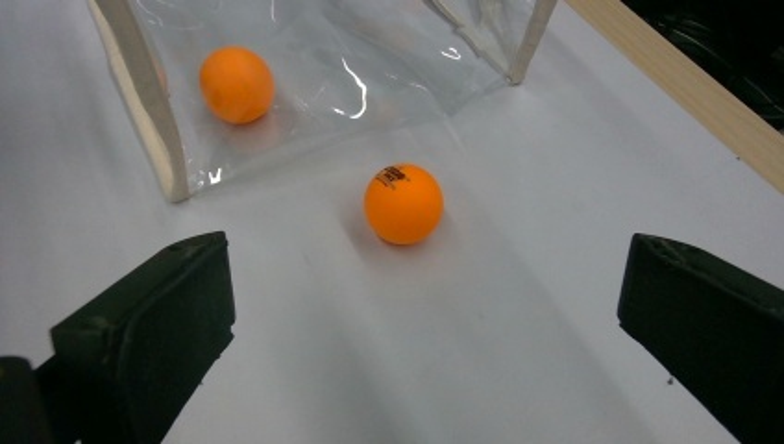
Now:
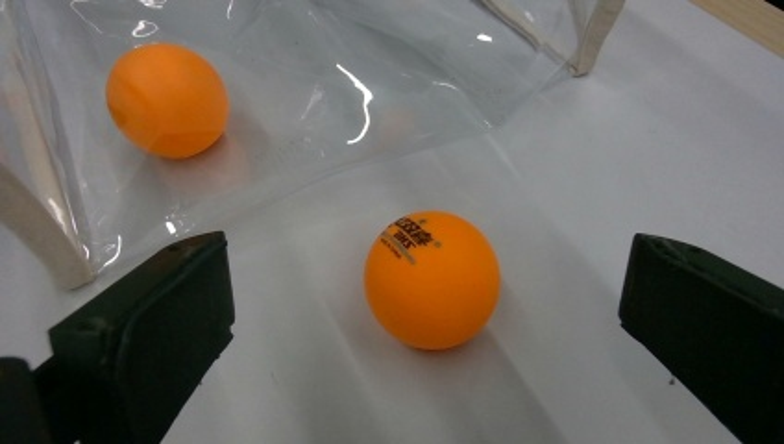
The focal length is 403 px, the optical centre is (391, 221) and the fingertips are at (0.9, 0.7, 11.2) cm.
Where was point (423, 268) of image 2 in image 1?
[399, 192]
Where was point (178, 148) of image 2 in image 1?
[239, 118]
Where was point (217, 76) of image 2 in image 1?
[266, 69]
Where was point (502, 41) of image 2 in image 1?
[461, 55]
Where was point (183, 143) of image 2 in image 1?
[244, 115]
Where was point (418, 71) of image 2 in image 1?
[401, 75]
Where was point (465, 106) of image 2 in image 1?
[431, 101]
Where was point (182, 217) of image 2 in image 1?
[241, 164]
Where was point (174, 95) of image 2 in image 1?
[244, 82]
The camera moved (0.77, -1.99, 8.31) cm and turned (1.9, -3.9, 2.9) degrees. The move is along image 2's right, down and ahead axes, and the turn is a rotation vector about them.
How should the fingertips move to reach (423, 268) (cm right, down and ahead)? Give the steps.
In image 1: (399, 192)
Lens distortion: small
With the camera's turn undone = (399, 192) rotated by (-1.9, 3.9, -2.9) degrees = (425, 204)
Disparity in y = 204 - 268 = -64 px
Pixels from centre = 204 - 221 = -17 px
Depth = (focal length × move down - pixels from centre × move ahead) / disparity = (403 × (-1.99) - (-17) × 8.31) / (-64) = (-801.97 - (-141.27)) / (-64) = -660.7 / (-64) = 10.3 cm
Right of the camera = (x - centre x) × depth / focal length = (423 - 391) × 10.3 / 403 = 0.8 cm
Down from the camera = (y - centre y) × depth / focal length = (268 - 221) × 10.3 / 403 = 1.2 cm
Offset = (right, down, depth) - fingertips = (0.8, 1.2, 10.3) - (0.9, 0.7, 11.2) = (-0.1, 0.5, -0.9) cm
Between the fingers? yes
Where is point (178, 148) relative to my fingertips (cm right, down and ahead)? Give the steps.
In image 1: (239, 118)
Lens distortion: small
With the camera's turn undone = (239, 118) rotated by (-1.9, 3.9, -2.9) degrees = (266, 141)
Disparity in x = 266 - 178 = 88 px
Pixels from centre = 266 - 391 = -125 px
Depth = (focal length × move right - pixels from centre × move ahead) / disparity = (403 × 0.77 - (-125) × 8.31) / 88 = (310.31 - (-1038.75)) / 88 = 1349.06 / 88 = 15.3 cm
Right of the camera = (x - centre x) × depth / focal length = (178 - 391) × 15.3 / 403 = -8.1 cm
Down from the camera = (y - centre y) × depth / focal length = (148 - 221) × 15.3 / 403 = -2.8 cm
Offset = (right, down, depth) - fingertips = (-8.1, -2.8, 15.3) - (0.9, 0.7, 11.2) = (-9.0, -3.5, 4.1) cm
Between the fingers? no
